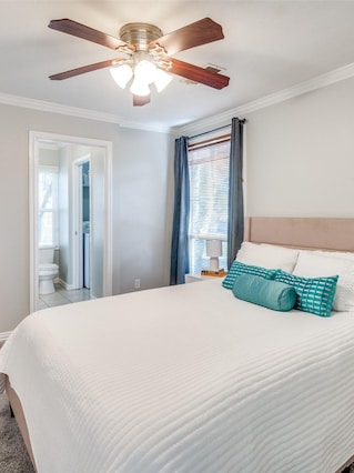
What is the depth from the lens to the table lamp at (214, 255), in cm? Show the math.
Edges: (213, 238), (214, 272)
Real span across the line of sight ≈ 38.5 cm
Apparent span = √((214 - 213)² + (272 - 238)²) = 34 px
Focal length ≈ 330 px
Distance from the camera = focal length × real span / apparent span = 330 × 38.5 / 34 = 373.7 cm
